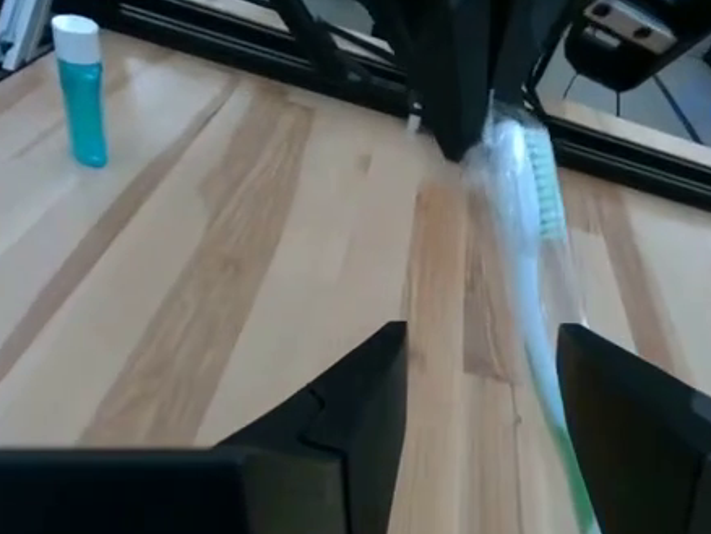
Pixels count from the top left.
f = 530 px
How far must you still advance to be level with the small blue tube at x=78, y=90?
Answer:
approx. 240 mm
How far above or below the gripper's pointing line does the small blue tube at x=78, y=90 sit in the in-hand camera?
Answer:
37 mm up
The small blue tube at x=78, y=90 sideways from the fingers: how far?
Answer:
228 mm left
